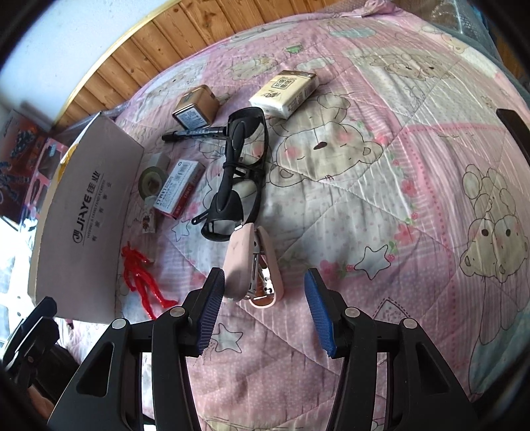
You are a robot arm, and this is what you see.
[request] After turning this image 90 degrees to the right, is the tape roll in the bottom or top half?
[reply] top
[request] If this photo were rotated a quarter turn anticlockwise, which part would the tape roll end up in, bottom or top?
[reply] bottom
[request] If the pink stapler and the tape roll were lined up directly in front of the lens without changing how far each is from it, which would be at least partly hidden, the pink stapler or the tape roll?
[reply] the tape roll
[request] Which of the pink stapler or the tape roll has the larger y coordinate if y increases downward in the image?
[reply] the pink stapler
